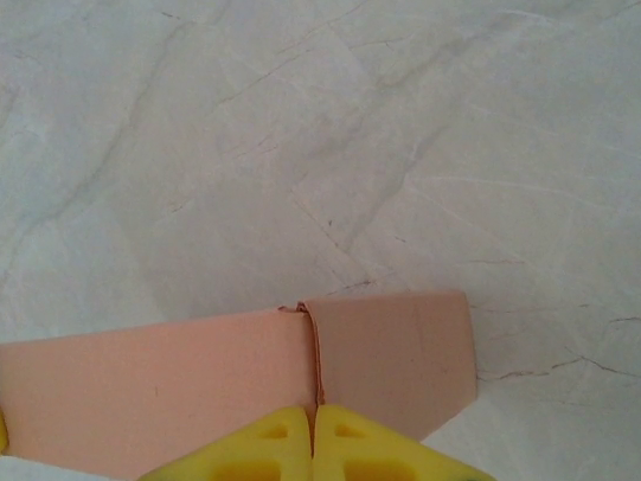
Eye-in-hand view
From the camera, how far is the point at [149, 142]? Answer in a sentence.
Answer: The range from the camera to the point at [149, 142] is 28.1 cm.
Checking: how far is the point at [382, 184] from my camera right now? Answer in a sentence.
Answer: The point at [382, 184] has a depth from the camera of 19.6 cm.
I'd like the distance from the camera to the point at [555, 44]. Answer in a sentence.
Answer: Seen from the camera, the point at [555, 44] lies at a depth of 16.2 cm.
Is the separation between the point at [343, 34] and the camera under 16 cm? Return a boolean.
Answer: False
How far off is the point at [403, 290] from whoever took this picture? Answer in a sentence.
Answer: The range from the camera to the point at [403, 290] is 18.9 cm.
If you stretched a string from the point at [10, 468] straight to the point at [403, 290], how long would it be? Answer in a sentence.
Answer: In the real scene, the point at [10, 468] and the point at [403, 290] are separated by 38.9 cm, point to point.
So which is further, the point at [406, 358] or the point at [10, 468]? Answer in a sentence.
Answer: Of the point at [406, 358] and the point at [10, 468], the one sitting further away is the point at [10, 468].
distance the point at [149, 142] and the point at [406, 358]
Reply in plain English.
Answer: Straight-line distance, the point at [149, 142] to the point at [406, 358]: 22.1 cm.
